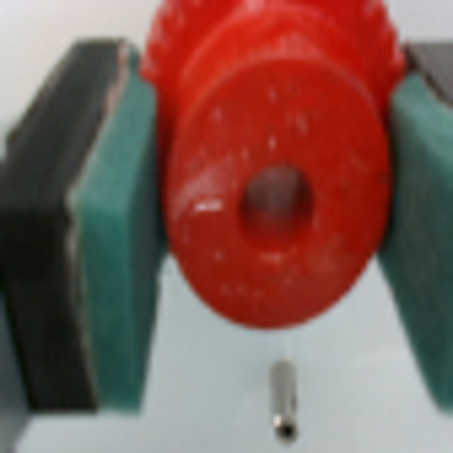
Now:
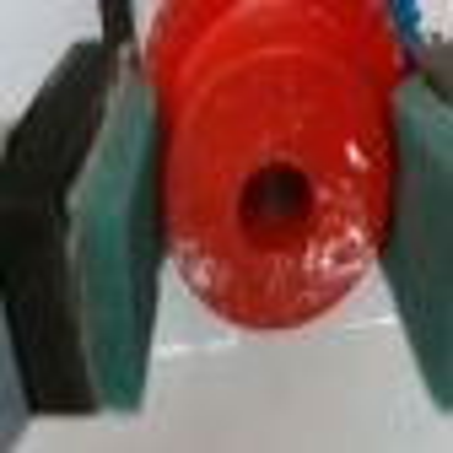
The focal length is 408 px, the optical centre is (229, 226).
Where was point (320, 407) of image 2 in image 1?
out of view
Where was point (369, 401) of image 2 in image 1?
out of view
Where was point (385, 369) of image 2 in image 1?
out of view
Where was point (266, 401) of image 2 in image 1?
out of view
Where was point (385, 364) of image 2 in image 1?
out of view
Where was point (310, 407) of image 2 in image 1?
out of view
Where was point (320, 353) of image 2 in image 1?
out of view
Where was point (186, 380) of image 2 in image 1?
out of view
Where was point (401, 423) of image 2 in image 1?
out of view
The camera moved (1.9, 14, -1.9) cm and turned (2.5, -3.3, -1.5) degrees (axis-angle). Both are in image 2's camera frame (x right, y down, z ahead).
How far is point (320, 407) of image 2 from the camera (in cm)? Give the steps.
Match in image 1: out of view, so can't triangulate
Estimated depth ~ 41.8 cm
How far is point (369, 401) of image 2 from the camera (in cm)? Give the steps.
Match in image 1: out of view, so can't triangulate
Estimated depth ~ 42.0 cm
